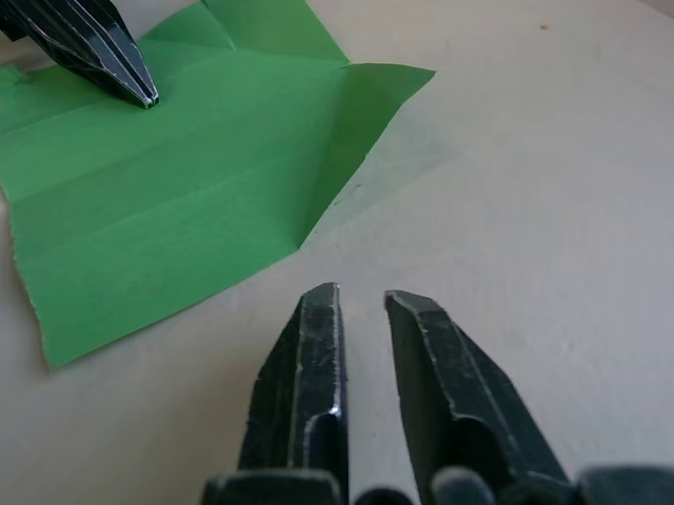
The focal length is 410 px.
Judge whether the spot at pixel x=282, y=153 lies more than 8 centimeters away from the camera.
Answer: Yes.
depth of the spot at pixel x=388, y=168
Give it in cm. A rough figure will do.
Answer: 16 centimeters.
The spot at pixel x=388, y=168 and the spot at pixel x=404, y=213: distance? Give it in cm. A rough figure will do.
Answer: 2 centimeters.
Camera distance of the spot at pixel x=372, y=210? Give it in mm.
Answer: 148 millimeters.
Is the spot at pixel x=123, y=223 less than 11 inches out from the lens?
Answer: Yes.
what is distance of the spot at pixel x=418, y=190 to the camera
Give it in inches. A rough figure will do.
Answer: 6 inches.
